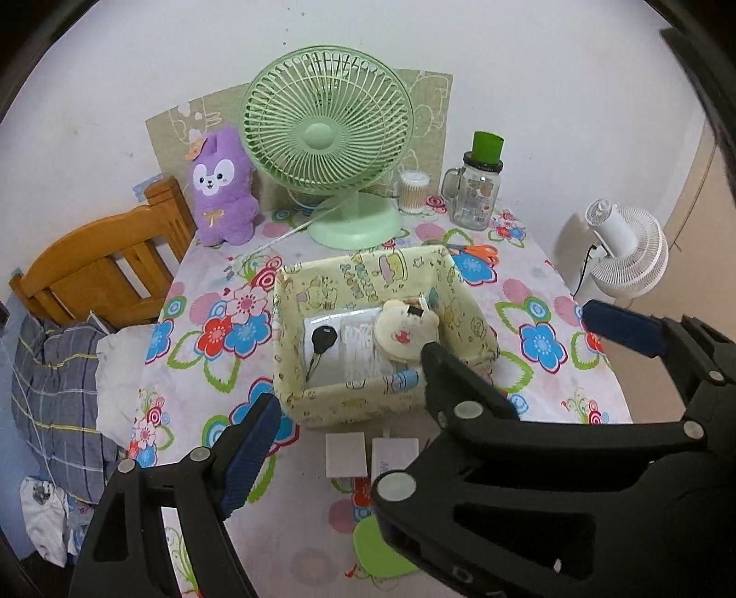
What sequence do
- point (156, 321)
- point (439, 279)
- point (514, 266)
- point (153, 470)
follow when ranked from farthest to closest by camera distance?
point (156, 321) → point (514, 266) → point (439, 279) → point (153, 470)

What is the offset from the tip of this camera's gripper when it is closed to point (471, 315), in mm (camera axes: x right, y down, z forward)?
(98, -41, 135)

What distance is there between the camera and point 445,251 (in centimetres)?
31.2

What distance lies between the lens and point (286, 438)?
0.920ft

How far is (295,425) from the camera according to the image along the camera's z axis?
0.290m

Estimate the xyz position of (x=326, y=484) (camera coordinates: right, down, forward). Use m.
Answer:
(-0.046, 0.165, 0.253)

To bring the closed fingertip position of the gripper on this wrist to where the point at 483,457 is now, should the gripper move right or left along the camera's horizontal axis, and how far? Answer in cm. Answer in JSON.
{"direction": "right", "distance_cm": 2.5}

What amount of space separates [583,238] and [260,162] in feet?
3.143

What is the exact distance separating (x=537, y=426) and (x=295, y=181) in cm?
38.2

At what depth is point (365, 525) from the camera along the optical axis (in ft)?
0.724

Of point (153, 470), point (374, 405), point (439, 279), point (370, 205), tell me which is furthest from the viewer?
point (370, 205)

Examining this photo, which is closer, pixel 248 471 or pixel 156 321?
pixel 248 471

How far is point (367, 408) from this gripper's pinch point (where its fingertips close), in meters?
0.124

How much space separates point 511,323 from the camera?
36.9cm

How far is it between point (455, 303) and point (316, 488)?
0.243m

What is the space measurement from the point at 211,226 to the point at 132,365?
0.305m

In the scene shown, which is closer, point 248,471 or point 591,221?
point 248,471

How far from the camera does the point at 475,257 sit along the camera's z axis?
0.450m

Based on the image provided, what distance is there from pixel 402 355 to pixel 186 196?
1.825 feet

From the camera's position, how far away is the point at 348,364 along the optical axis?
31.2cm

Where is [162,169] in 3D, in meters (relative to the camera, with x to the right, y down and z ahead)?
(-0.436, -0.316, 0.403)

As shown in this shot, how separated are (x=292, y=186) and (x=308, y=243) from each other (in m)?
0.131

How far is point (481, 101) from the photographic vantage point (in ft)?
1.325

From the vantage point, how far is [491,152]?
0.373 m

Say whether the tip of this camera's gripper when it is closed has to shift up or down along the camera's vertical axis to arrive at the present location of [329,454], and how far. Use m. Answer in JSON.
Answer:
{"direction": "down", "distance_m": 0.093}

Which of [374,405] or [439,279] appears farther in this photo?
[439,279]

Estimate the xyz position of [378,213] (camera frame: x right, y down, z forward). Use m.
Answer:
(0.012, -0.196, 0.487)
